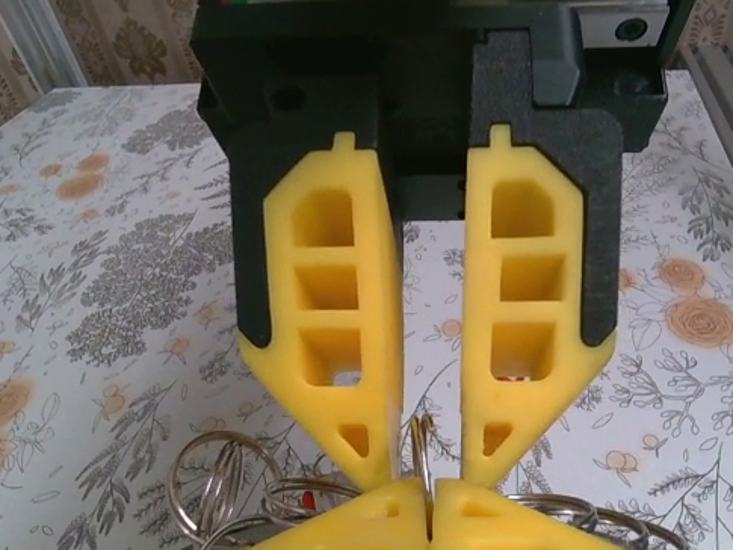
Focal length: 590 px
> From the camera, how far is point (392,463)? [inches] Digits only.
3.9
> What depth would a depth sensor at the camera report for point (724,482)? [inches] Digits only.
9.4
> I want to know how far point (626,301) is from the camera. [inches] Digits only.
13.0
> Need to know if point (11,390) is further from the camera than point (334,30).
Yes.
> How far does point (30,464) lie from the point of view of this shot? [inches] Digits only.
12.2
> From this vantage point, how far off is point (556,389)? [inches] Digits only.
3.7
